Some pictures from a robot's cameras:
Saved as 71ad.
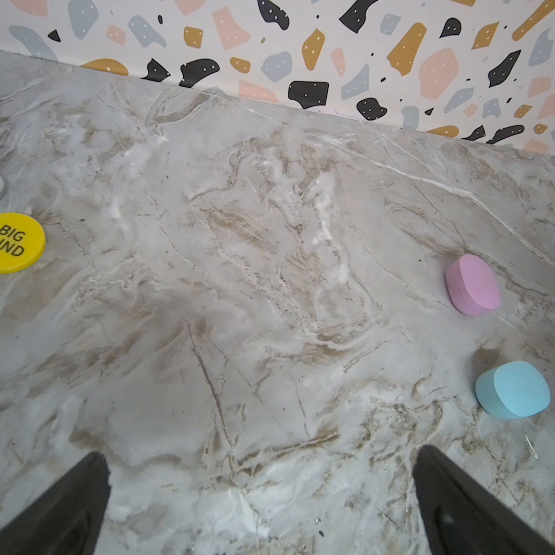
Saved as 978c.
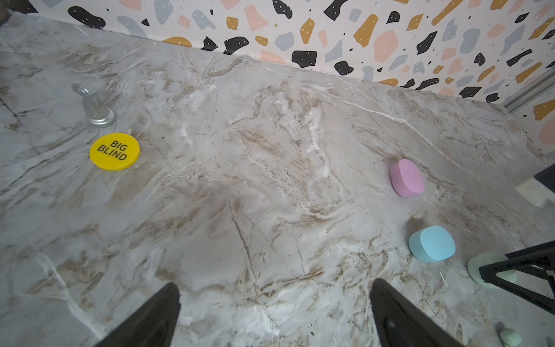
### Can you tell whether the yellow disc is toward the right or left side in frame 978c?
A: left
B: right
A

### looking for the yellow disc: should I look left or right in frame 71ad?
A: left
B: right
A

